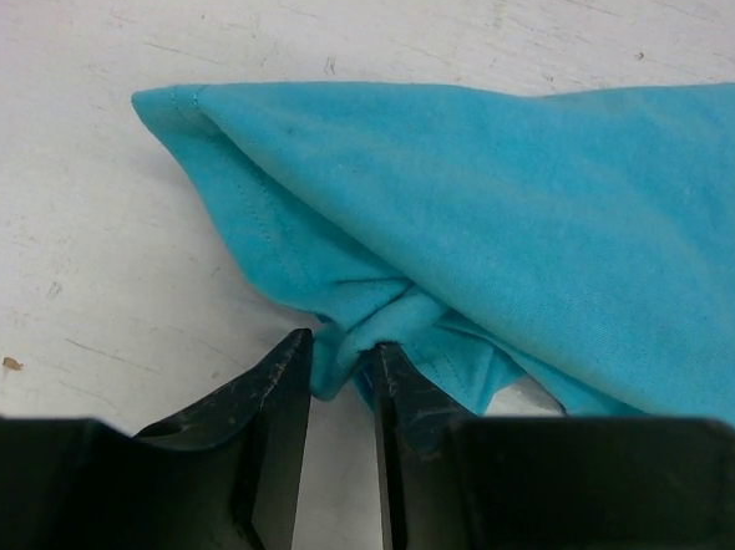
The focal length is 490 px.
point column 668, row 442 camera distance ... 3.4 cm.
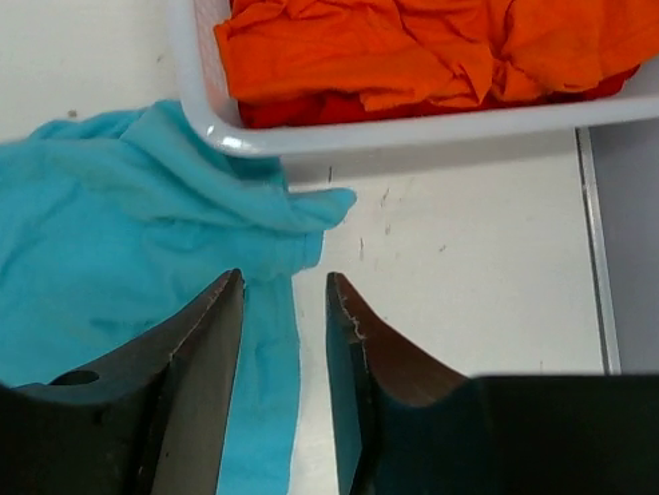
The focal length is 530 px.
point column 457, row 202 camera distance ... 41.0 cm.
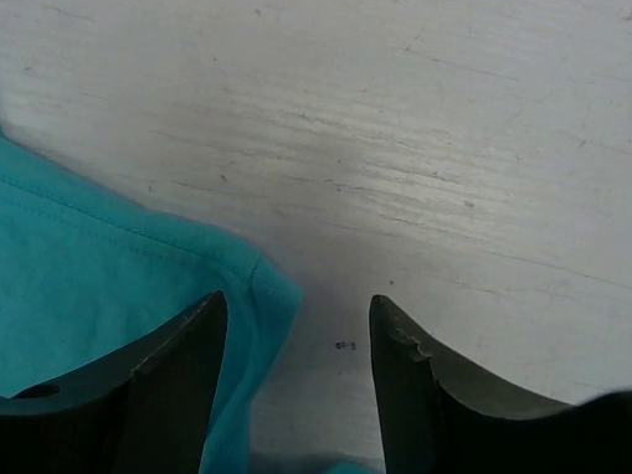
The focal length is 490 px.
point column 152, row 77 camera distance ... 16.2 cm.
